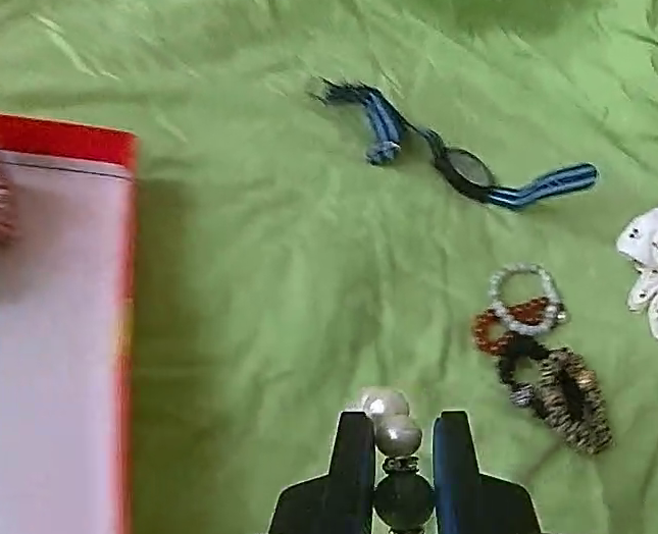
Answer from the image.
Okay, how far behind pixel (609, 474) does pixel (193, 121) sit?
Approximately 8.2 centimeters

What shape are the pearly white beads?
Round, like balls

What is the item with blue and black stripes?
It looks like a wristwatch with a striped fabric strap.

What is the distance between the camera and the point @ (574, 404)?
Approximately 31.4 centimeters

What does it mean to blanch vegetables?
Boil briefly, then cool in ice water

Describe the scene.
A black two-jawed gripper reaches over a wrinkled green cloth, with a beaded item between its jaws. Several small accessories lie on the cloth, including a watch-like item with a striped strap and a cluster of beaded loops. A red-edged tray or box with a pale inside is partly visible on the left.

